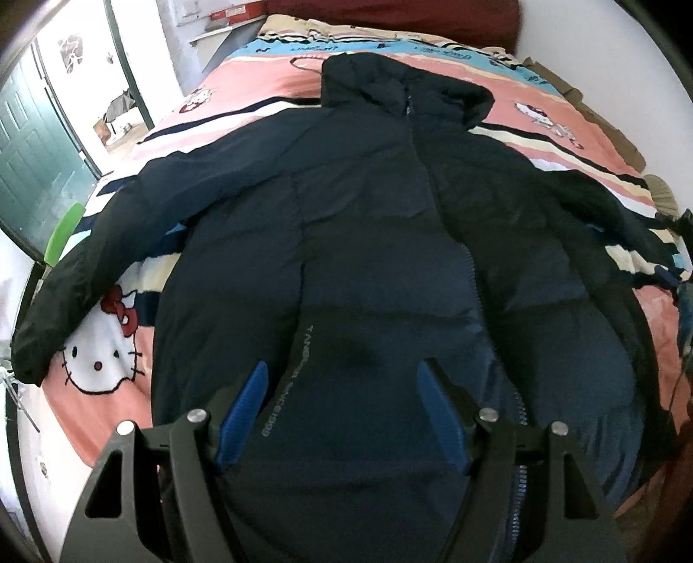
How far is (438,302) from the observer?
176 mm

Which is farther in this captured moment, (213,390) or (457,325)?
(457,325)

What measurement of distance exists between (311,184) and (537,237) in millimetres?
243

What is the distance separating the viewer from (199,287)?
18.1 centimetres

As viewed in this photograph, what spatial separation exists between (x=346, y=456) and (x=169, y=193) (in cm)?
27.6

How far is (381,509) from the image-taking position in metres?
0.100

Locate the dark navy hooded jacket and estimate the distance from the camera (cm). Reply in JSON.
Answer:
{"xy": [368, 243], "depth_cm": 20.2}

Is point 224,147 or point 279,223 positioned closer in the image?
point 279,223

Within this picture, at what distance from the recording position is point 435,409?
0.087 metres

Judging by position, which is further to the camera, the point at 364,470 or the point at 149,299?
the point at 149,299

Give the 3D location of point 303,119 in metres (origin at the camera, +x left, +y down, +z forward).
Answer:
(0.054, -0.235, 0.307)

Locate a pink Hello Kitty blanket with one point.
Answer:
(100, 368)

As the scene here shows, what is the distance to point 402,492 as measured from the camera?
10.5cm

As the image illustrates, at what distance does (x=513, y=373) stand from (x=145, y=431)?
199 mm

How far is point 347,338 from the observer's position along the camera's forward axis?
0.157 meters

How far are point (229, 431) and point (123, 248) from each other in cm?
24.3

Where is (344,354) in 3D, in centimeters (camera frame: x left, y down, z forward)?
(-0.1, 3.6, 15.0)

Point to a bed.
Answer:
(129,415)

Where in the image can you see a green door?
(25, 165)

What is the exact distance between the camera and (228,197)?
0.807ft

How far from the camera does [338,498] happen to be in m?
0.105
